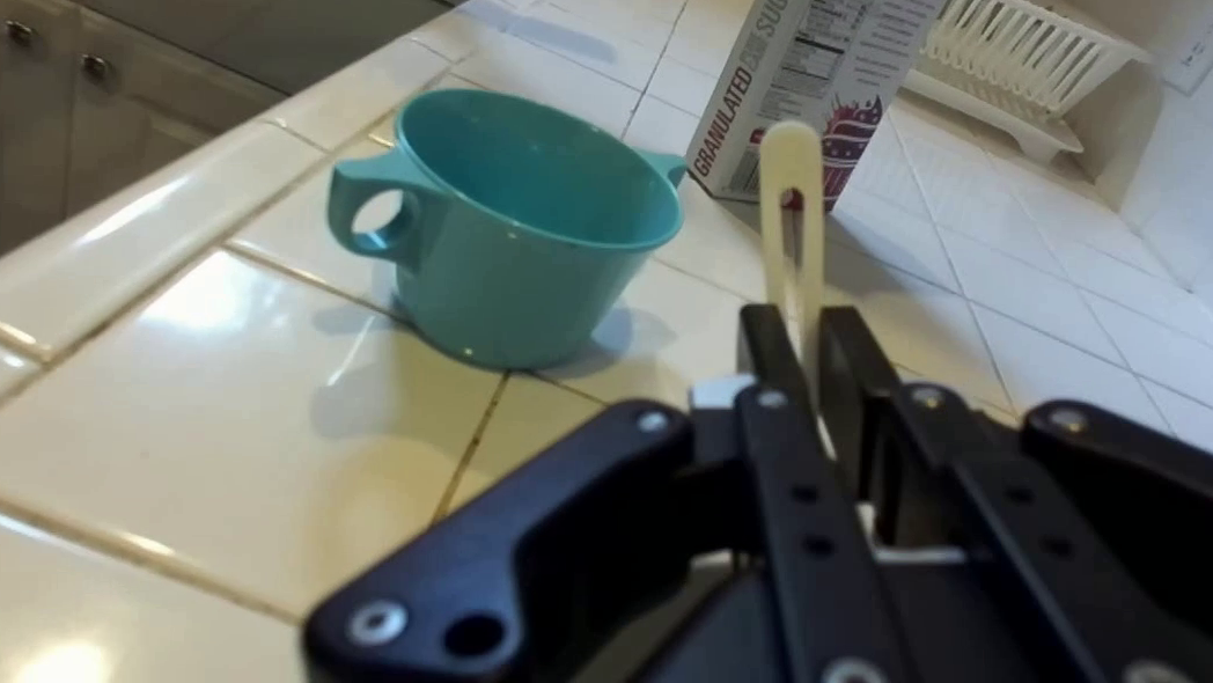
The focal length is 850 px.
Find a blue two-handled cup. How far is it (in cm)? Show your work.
Position in the image: (507, 285)
Opposite edges: (334, 167), (629, 280)
Apparent span = √((629 − 334)² + (280 − 167)²) = 316 px
Actual span ≈ 9.2 cm
Depth = focal length × actual span ÷ apparent span = 850 × 9.2 ÷ 316 = 24.7 cm
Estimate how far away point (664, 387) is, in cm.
30.7
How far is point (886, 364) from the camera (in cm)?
14.1
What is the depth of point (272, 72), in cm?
80.2
